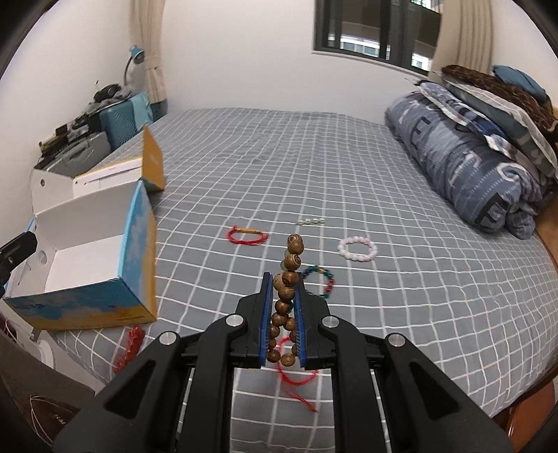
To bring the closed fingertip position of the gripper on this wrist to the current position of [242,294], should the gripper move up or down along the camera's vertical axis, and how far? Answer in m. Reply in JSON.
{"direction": "down", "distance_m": 0.067}

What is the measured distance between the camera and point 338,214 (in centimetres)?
48.7

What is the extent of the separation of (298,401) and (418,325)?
0.720ft

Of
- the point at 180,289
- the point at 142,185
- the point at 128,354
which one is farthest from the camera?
the point at 142,185

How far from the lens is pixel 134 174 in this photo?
50.9 cm

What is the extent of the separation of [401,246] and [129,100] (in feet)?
4.861

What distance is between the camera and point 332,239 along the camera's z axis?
415 mm

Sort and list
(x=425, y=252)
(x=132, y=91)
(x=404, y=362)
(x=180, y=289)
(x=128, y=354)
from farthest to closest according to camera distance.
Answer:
(x=132, y=91) → (x=425, y=252) → (x=180, y=289) → (x=128, y=354) → (x=404, y=362)

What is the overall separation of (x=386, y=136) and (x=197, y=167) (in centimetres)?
92.3

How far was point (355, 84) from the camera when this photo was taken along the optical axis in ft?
3.155

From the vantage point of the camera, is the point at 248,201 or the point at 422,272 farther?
the point at 248,201

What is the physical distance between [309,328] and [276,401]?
0.203 meters

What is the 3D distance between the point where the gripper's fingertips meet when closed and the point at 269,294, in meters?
0.036

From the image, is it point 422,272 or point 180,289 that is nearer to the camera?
point 180,289

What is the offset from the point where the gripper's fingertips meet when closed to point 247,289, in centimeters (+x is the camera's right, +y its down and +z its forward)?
(-5.9, 6.1, 19.1)

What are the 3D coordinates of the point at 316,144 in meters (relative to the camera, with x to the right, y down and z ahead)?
(0.136, -0.348, 0.862)

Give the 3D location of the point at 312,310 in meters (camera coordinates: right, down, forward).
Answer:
(0.012, 0.035, 0.084)

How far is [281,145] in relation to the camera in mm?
840

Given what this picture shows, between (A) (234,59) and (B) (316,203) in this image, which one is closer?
(B) (316,203)

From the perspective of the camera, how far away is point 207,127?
971 millimetres

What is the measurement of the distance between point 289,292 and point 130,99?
145.3 cm

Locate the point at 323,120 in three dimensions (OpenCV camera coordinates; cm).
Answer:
(20.8, -56.9, 103.4)

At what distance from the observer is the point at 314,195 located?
553mm

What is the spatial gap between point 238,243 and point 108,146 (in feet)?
3.590

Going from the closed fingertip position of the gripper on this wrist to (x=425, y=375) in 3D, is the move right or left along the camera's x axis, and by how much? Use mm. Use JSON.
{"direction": "right", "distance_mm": 42}

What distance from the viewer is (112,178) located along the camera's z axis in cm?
48.3

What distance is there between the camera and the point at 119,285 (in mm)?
191
